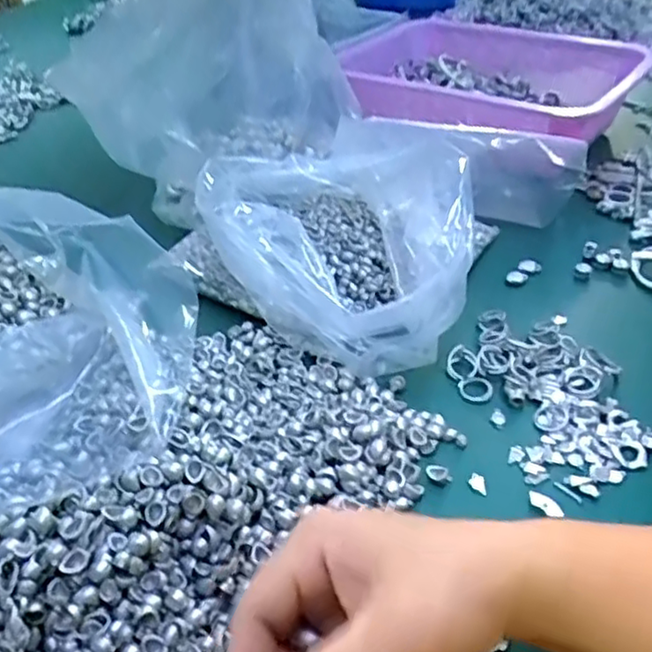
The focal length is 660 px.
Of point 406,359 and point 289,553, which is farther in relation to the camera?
point 406,359

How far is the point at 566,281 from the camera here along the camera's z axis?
515 mm

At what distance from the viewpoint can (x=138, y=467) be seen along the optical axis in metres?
0.34

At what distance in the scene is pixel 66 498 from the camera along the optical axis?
0.32m

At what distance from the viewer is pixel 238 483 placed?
34.9 cm

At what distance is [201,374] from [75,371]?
7.7 cm

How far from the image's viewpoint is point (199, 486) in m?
0.34

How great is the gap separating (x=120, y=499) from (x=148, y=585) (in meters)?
0.04

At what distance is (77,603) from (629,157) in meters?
0.58

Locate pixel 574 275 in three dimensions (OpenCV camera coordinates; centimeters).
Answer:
(19.3, -3.9, 51.6)

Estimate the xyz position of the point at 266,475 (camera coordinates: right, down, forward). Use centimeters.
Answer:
(-3.2, 8.1, 35.9)

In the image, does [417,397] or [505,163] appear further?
[505,163]

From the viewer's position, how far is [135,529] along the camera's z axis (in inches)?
12.49

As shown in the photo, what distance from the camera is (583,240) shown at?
534 millimetres

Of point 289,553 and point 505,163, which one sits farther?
point 505,163

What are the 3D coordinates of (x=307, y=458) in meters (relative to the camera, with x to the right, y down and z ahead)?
(-0.010, 0.075, 0.374)

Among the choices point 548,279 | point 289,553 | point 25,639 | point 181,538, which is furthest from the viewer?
point 548,279

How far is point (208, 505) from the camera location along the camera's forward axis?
1.085 ft

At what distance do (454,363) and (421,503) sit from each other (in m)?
0.12

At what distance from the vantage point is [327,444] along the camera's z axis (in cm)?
37.7

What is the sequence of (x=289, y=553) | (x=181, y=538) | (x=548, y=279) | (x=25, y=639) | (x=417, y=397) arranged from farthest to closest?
(x=548, y=279), (x=417, y=397), (x=181, y=538), (x=25, y=639), (x=289, y=553)

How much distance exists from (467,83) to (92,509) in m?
0.59

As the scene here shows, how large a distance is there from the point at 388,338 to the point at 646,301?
20.5 centimetres
